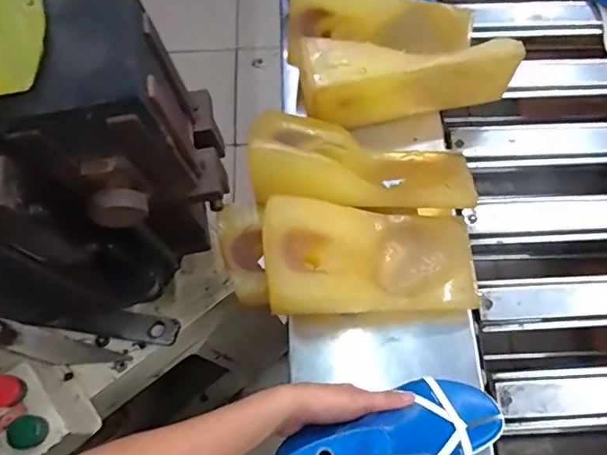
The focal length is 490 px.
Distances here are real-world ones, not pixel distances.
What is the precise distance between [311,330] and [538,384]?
31.4 cm

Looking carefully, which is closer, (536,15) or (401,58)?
(401,58)

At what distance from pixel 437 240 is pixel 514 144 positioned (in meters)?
0.251

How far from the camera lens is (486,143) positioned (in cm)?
75.8

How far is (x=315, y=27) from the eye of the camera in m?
0.750

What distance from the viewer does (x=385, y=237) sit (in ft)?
2.050

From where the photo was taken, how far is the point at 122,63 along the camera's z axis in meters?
0.429

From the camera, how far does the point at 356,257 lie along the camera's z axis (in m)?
0.609

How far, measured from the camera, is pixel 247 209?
641 mm

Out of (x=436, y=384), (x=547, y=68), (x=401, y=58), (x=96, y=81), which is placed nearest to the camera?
(x=96, y=81)

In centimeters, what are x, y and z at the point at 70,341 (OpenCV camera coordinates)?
(-32.8, 16.4, 75.4)

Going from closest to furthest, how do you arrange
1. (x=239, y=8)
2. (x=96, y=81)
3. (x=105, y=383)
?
(x=96, y=81) → (x=105, y=383) → (x=239, y=8)

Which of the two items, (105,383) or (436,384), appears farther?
(105,383)

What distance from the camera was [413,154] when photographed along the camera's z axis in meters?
0.710

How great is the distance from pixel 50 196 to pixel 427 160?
1.514 feet

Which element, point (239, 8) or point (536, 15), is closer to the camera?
point (536, 15)

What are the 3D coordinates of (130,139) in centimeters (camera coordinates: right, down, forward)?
(-15.0, -7.8, 46.7)

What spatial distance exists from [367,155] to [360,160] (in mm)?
15

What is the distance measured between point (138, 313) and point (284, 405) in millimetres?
358

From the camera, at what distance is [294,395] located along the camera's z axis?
49.3 cm

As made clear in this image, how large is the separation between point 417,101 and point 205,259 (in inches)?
15.93

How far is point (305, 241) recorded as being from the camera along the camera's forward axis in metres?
0.586

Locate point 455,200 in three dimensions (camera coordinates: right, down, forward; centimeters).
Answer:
(20.1, -3.6, 62.7)
